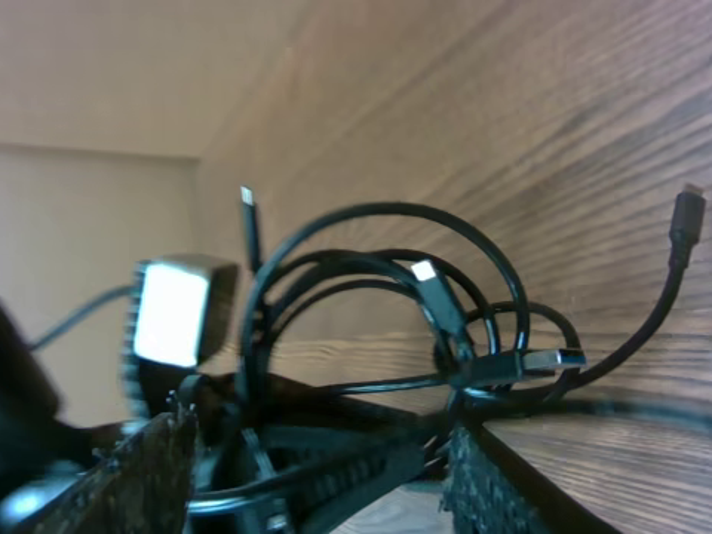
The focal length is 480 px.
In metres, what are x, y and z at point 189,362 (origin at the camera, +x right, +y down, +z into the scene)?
(-0.065, 0.037, 0.183)

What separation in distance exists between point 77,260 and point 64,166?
0.18m

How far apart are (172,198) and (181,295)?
876 millimetres

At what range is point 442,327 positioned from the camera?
0.20 metres

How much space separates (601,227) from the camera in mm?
280

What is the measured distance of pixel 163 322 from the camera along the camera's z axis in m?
0.18

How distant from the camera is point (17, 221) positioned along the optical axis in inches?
32.60

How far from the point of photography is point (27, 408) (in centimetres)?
18.8

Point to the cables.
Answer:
[374,282]

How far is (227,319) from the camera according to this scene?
8.50 inches

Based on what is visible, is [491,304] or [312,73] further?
[312,73]

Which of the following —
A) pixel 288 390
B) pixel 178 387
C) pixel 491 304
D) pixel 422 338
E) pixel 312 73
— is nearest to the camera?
pixel 178 387

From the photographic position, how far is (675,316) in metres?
0.25

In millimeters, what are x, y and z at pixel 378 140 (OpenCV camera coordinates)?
(21, -118, 450)

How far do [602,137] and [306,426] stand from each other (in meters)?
0.23

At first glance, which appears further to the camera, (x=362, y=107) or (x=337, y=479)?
(x=362, y=107)

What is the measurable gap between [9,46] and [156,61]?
168 millimetres

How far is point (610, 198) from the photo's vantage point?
0.902ft
